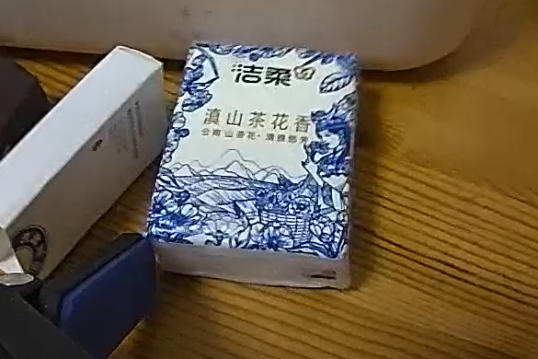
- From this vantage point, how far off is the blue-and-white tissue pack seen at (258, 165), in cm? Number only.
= 16.2
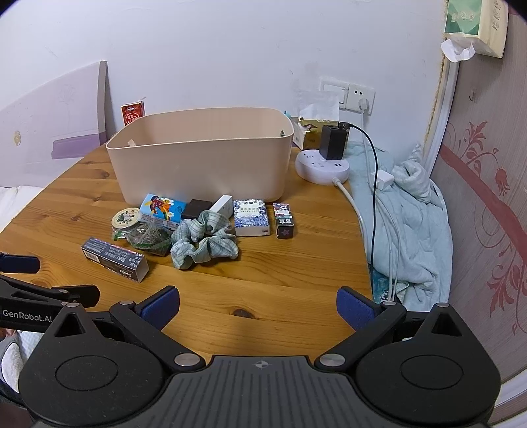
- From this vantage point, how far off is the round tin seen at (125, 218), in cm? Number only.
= 33.1
